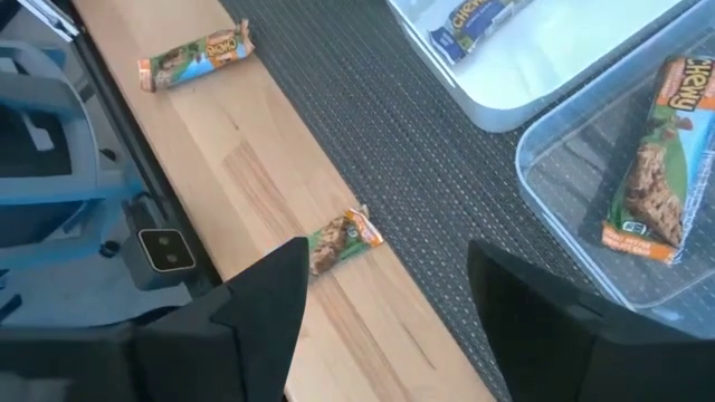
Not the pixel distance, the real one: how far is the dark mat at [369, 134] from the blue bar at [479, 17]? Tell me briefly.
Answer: The distance from the dark mat at [369, 134] to the blue bar at [479, 17] is 120 millimetres.
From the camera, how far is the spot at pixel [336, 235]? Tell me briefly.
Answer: The estimated depth of the spot at pixel [336, 235] from the camera is 293 millimetres.
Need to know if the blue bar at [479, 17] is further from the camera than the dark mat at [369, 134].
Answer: no
